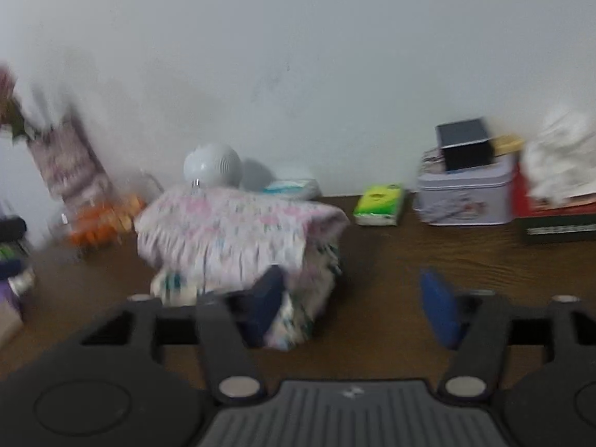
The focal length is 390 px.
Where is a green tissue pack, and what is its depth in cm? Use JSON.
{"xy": [379, 205], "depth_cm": 42.3}
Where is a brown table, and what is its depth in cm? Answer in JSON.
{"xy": [536, 275], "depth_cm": 29.3}
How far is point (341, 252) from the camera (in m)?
0.397
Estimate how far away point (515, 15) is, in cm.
30.7
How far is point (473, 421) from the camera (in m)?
0.046
